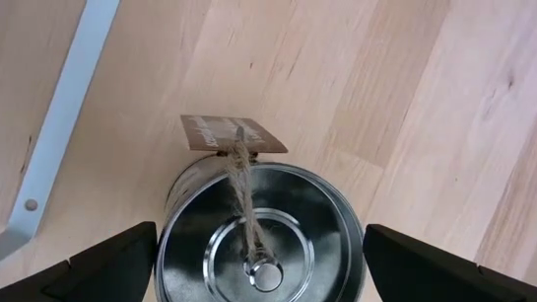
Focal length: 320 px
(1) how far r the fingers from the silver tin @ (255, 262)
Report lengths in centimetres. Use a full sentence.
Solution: From the fingertips, the distance to the silver tin @ (255, 262) comes to 1.0 centimetres.
